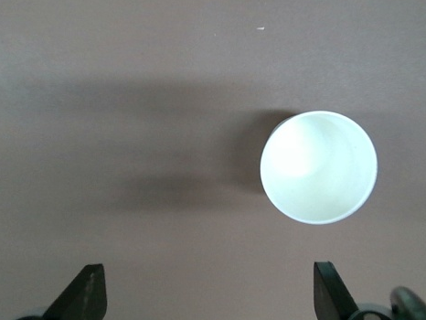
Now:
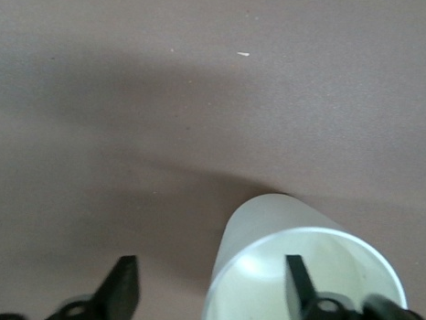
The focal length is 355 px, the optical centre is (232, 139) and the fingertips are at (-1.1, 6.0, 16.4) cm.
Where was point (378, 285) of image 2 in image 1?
[363, 150]
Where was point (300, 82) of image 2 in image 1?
[301, 40]
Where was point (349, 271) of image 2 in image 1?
[344, 146]
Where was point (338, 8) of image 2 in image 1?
out of view
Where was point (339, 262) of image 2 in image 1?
[336, 143]
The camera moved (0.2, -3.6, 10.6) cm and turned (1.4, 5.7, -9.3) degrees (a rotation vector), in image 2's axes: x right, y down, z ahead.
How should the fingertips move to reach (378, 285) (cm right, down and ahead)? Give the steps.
Same point in image 1: (363, 150)
Lens distortion: small
With the camera's turn undone = (363, 150) rotated by (-1.4, -5.7, 9.3) degrees = (320, 176)
Parallax in y = 176 - 285 = -109 px
Pixels from centre = 176 - 139 = 37 px
Depth = (focal length * move down - pixels from centre * move ahead) / parallax = (355 * (-3.6) - 37 * 10.6) / (-109) = (-1278 - 392.2) / (-109) = -1670.2 / (-109) = 15.3 cm
Right of the camera = (x - centre x) * depth / focal length = (378 - 232) * 15.3 / 355 = 6.3 cm
Down from the camera = (y - centre y) * depth / focal length = (285 - 139) * 15.3 / 355 = 6.3 cm
From the fingertips = (right, down, depth) - fingertips = (6.3, 6.3, 15.3) - (-1.1, 6.0, 16.4) = (7.4, 0.3, -1.1) cm
Between the fingers? no
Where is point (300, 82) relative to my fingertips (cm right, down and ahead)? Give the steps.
Same point in image 1: (301, 40)
Lens distortion: small
With the camera's turn undone = (301, 40) rotated by (-1.4, -5.7, 9.3) degrees = (279, 60)
Parallax in y = 60 - 82 = -22 px
Pixels from centre = 60 - 139 = -79 px
Depth = (focal length * move down - pixels from centre * move ahead) / parallax = (355 * (-3.6) - (-79) * 10.6) / (-22) = (-1278 - (-837.4)) / (-22) = -440.6 / (-22) = 20.0 cm
Right of the camera = (x - centre x) * depth / focal length = (300 - 232) * 20.0 / 355 = 3.8 cm
Down from the camera = (y - centre y) * depth / focal length = (82 - 139) * 20.0 / 355 = -3.2 cm
From the fingertips = (right, down, depth) - fingertips = (3.8, -3.2, 20.0) - (-1.1, 6.0, 16.4) = (4.9, -9.2, 3.6) cm
Between the fingers? no
